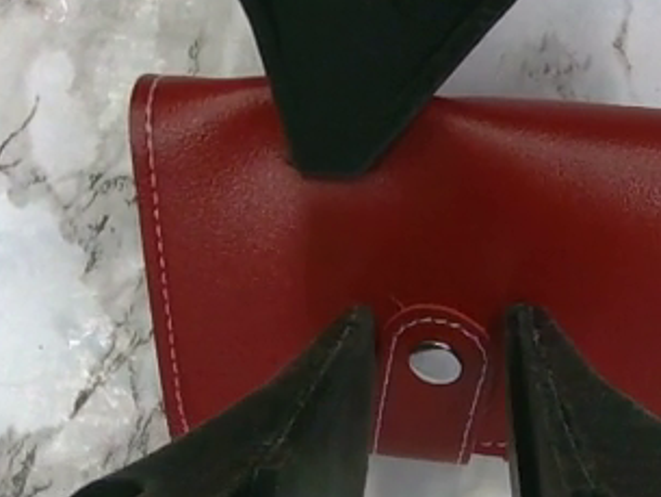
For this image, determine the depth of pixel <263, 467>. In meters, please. 0.083 meters
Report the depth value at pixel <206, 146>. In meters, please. 0.146 meters
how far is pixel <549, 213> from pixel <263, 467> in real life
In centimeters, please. 7.0 centimeters
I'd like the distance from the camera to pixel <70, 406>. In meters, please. 0.194 meters
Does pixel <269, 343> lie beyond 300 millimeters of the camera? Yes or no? no
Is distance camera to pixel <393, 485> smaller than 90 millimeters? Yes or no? no
